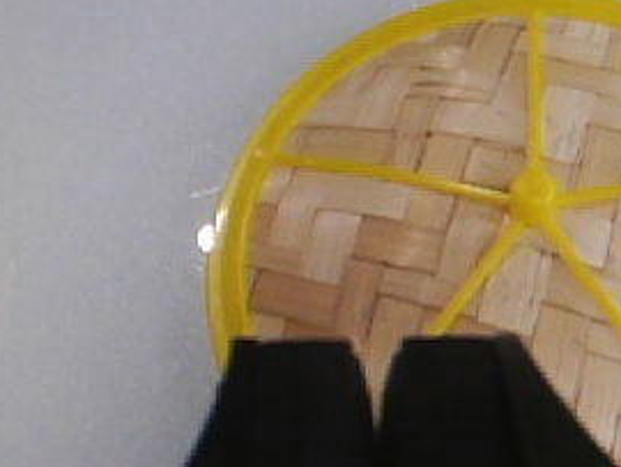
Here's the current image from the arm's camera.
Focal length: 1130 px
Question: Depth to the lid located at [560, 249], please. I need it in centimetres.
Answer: About 35.2cm.

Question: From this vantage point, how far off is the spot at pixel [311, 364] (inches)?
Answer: About 4.4in.

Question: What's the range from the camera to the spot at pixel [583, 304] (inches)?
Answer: About 13.6in.

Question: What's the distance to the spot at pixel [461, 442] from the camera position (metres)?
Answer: About 0.100m.

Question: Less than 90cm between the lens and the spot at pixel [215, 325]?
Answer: Yes.

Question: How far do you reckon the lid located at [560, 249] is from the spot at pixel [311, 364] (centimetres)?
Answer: About 25.3cm.

